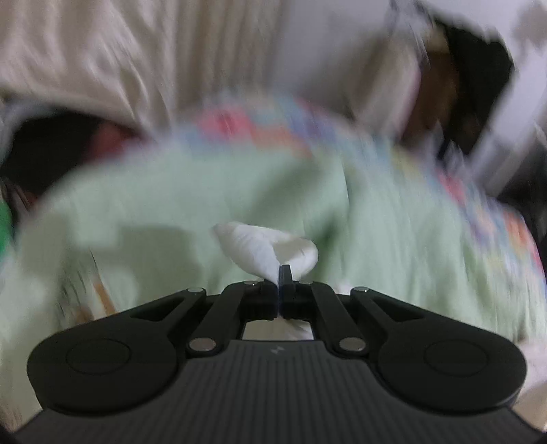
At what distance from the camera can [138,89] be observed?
0.473 meters

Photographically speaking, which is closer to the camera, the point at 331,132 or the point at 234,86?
the point at 331,132

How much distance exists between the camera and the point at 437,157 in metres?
0.953

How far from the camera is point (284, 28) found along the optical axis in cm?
120.9

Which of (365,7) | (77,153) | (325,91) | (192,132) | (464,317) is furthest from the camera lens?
(325,91)

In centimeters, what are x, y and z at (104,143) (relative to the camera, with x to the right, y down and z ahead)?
(-41.5, -16.7, 49.6)

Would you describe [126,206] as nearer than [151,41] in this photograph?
Yes

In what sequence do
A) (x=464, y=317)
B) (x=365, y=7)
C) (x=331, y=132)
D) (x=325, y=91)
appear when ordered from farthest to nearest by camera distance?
1. (x=325, y=91)
2. (x=365, y=7)
3. (x=331, y=132)
4. (x=464, y=317)

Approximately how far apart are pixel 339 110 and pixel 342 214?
1.011 meters

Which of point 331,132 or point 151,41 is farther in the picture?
point 331,132

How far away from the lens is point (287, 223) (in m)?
0.353

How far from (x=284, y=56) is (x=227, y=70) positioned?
43.5cm

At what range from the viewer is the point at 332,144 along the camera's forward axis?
2.271ft

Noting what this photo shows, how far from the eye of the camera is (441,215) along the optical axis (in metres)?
0.419

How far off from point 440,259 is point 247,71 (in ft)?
4.112

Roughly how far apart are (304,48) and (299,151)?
3.446 feet

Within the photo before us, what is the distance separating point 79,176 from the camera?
0.318m

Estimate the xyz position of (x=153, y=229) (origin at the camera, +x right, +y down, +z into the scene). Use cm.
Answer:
(-18.7, 2.6, 35.6)

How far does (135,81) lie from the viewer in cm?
45.9

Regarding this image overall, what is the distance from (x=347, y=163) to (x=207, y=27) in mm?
859

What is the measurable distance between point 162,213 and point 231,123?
365mm

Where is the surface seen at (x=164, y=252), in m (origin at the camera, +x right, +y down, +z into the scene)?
(-0.162, 0.058, 0.341)

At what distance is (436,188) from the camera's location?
713 mm
